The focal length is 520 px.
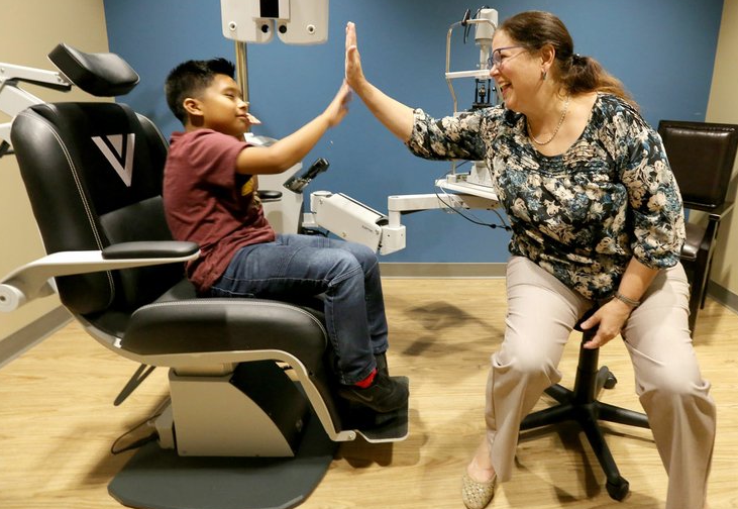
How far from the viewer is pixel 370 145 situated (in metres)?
2.82

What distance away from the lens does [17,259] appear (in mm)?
2154

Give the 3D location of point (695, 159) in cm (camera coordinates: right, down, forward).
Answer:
(158, -46, 246)

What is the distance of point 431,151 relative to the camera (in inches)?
61.0

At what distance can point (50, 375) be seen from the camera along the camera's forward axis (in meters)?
1.96

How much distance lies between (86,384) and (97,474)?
54 centimetres

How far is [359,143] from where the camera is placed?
111 inches

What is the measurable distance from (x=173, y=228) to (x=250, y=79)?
1614mm

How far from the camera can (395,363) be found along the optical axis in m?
2.08

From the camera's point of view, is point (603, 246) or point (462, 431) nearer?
point (603, 246)

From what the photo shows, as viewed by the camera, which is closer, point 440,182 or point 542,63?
point 542,63

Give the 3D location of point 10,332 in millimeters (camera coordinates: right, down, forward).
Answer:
(-1412, 308, 2075)

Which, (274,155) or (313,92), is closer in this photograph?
(274,155)

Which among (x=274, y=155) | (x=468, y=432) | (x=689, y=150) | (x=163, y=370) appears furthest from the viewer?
(x=689, y=150)

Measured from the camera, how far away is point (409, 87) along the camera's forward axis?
8.99 ft

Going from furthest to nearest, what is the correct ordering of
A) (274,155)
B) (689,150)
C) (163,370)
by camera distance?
(689,150)
(163,370)
(274,155)

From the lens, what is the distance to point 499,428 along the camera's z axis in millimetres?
1242

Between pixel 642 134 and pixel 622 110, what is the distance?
0.08m

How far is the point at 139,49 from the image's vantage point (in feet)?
8.78

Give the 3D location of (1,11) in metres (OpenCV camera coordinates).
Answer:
(-1.38, -0.91, 1.97)

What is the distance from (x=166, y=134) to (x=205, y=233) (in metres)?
1.72

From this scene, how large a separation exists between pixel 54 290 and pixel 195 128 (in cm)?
54

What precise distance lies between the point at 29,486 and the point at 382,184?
203cm
